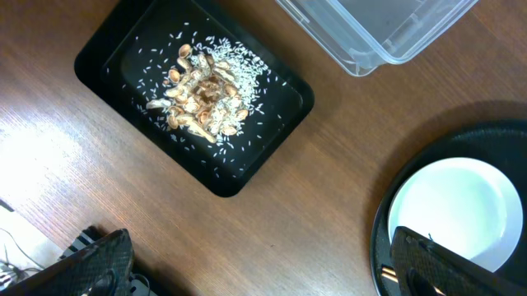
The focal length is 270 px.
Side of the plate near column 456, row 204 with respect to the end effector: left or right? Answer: Right.
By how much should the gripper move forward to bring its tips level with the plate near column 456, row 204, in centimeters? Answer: 24.0 cm.
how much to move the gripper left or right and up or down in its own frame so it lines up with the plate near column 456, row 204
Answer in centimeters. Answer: Right by 27.9 cm, down by 17.0 cm.
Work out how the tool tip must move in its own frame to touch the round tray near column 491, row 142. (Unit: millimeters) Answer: Right by 323 mm, down by 85 mm, forward by 273 mm.
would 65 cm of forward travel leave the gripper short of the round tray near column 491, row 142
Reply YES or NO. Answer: NO.
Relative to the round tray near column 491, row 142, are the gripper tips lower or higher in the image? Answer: Lower.
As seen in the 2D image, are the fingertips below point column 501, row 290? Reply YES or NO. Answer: NO.
